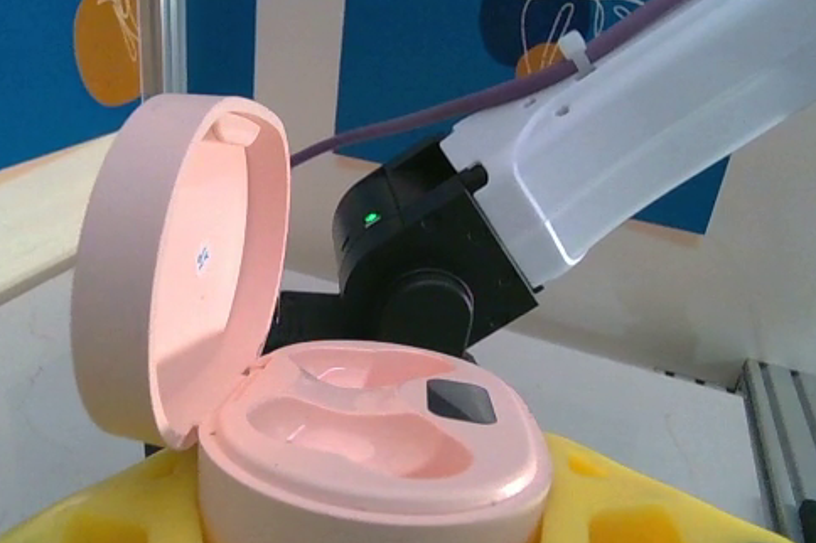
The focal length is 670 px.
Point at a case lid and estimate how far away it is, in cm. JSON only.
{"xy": [184, 230], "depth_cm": 8.3}
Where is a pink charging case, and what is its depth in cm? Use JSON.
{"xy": [371, 508], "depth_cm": 6.2}
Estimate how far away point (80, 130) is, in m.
0.75
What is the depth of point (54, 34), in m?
0.68
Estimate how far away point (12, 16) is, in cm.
62.9
